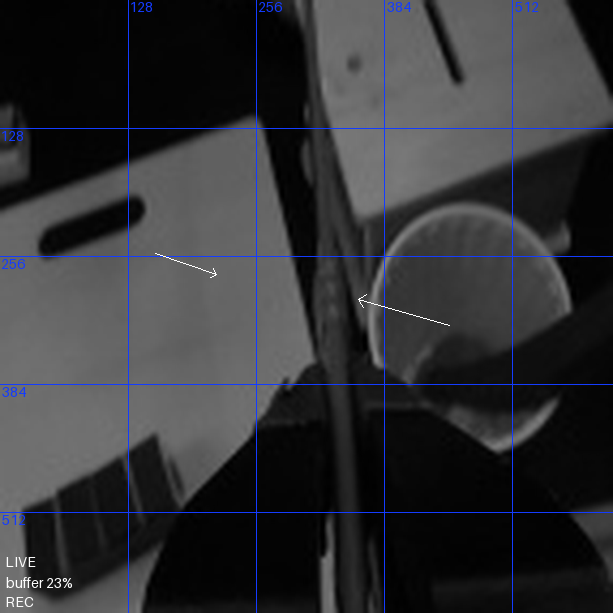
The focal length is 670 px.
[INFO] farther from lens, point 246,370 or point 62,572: point 246,370
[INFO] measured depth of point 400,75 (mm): 382
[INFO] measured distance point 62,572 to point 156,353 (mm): 126
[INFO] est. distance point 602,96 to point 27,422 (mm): 381
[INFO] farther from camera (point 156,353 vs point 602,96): point 156,353
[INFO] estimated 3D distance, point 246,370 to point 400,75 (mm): 170
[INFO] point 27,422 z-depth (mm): 437
